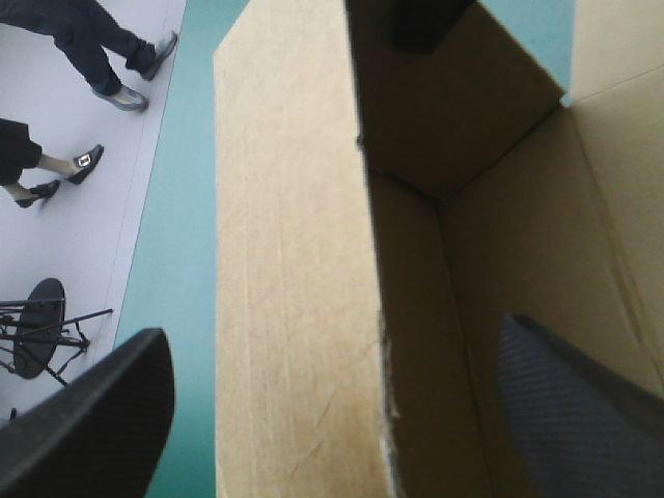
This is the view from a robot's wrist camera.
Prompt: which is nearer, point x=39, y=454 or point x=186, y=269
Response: point x=39, y=454

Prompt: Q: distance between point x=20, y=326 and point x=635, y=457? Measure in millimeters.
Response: 3032

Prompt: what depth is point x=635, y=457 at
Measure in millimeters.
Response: 69

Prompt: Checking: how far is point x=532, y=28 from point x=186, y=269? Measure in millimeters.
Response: 400

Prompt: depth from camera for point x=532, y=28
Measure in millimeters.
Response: 361

